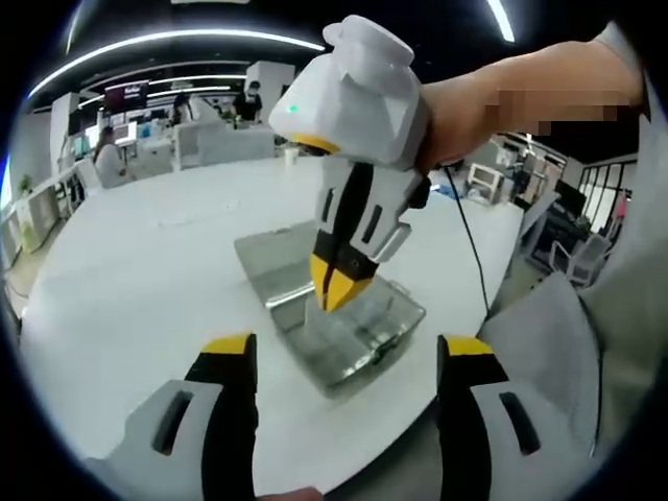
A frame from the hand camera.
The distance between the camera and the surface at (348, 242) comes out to 0.162 metres.
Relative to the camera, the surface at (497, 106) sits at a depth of 0.107 metres.
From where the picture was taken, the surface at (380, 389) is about 0.209 metres away.
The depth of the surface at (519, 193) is 3.566 metres.
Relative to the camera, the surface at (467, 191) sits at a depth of 1.067 metres.
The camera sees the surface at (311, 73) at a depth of 0.085 metres.
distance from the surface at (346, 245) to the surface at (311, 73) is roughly 0.115 metres
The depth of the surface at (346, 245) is 0.160 metres.
